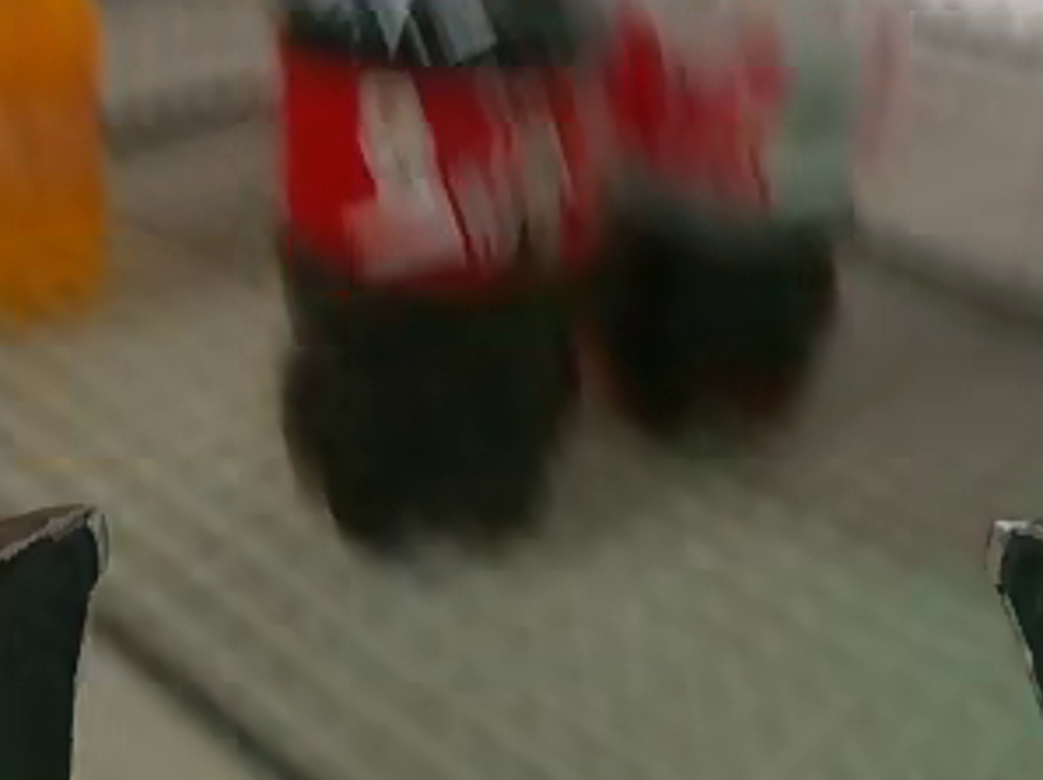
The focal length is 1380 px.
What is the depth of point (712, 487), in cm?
31.7
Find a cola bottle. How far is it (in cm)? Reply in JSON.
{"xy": [442, 19], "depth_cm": 23.3}
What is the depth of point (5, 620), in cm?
8.2
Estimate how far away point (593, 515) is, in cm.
30.5
